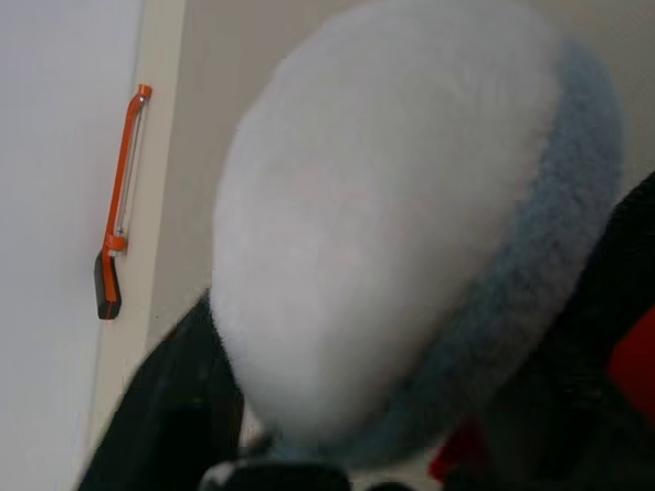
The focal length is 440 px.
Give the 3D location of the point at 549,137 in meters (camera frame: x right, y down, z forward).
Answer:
(0.032, -0.015, 0.062)

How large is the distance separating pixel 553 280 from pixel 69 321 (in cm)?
55.2

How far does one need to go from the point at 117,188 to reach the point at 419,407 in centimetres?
46.6

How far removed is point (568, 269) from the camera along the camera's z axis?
0.06 m

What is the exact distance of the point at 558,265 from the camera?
62mm

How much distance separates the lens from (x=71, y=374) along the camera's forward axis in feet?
1.64

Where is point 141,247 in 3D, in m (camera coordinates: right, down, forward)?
(-0.178, 0.002, 0.411)

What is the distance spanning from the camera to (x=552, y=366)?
0.06 metres

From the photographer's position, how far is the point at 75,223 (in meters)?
0.49

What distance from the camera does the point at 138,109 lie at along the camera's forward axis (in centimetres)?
45.7

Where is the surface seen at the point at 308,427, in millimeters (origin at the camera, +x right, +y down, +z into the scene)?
(-3, 25, 60)

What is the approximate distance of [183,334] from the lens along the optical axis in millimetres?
68

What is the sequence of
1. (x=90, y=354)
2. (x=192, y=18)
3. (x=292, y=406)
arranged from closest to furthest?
(x=292, y=406) → (x=192, y=18) → (x=90, y=354)

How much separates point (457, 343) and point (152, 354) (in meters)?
0.04

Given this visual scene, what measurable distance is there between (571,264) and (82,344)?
56.0 centimetres

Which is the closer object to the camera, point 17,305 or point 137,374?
point 137,374

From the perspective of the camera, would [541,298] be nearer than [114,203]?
Yes

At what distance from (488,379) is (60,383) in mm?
566

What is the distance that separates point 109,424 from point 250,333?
26mm

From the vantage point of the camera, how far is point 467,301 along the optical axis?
0.06 meters

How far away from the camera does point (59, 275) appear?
1.589 feet

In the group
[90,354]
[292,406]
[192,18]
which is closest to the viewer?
[292,406]

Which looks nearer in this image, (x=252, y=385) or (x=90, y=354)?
(x=252, y=385)
